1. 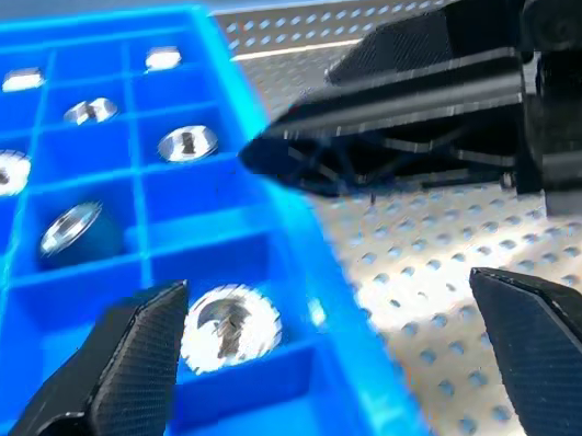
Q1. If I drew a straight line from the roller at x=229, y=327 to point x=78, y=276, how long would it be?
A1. Approximately 6.2 centimetres.

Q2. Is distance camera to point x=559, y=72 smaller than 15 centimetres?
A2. Yes.

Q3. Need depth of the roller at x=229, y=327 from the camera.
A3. Approximately 16.8 centimetres.

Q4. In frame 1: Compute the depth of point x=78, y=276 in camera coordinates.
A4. Approximately 16.6 centimetres.

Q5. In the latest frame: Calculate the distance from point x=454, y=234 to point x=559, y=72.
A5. Approximately 16.4 centimetres.

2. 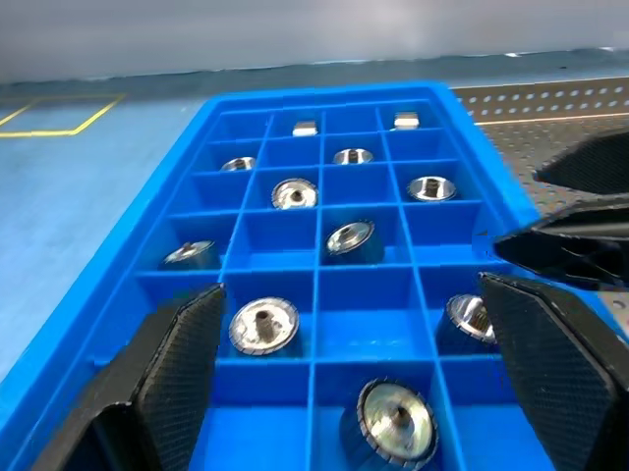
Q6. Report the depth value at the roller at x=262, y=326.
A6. Approximately 18.7 centimetres.

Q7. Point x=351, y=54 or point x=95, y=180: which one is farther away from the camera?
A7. Point x=351, y=54.

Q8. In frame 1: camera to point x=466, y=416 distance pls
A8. Approximately 17.5 centimetres.

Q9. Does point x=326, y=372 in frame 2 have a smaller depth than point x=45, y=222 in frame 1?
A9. Yes.

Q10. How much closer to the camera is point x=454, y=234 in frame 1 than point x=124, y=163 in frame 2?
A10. 15.4 centimetres.

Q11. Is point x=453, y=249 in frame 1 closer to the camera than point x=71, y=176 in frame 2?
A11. Yes.

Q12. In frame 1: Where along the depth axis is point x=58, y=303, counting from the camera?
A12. Approximately 17.1 centimetres.

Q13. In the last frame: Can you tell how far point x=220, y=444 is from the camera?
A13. Approximately 16.5 centimetres.

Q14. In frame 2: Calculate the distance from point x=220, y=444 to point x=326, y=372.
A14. Approximately 5.6 centimetres.

